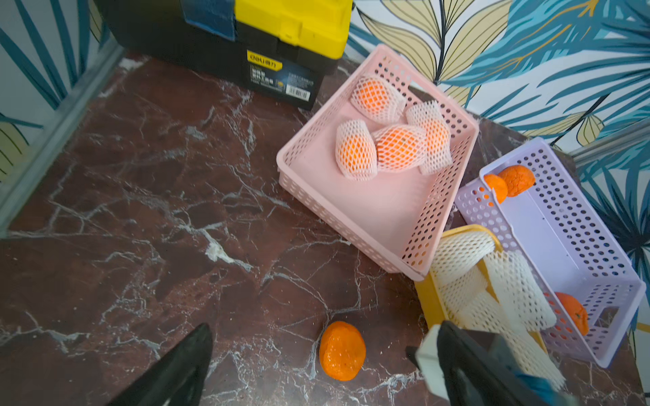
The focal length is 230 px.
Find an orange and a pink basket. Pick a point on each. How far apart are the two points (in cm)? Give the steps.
Orange: pixel (341, 354), depth ≈ 28.9 cm
Pink basket: pixel (389, 213), depth ≈ 42.1 cm
Offset in the image plane ≈ 18.9 cm
Depth offset = 42.1 - 28.9 = 13.2 cm
Total distance = √(offset in the image plane² + depth offset²) = √(18.9² + 13.2²) = 23.1 cm
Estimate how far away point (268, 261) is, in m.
0.336
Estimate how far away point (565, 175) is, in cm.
49.5
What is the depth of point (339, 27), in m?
0.298
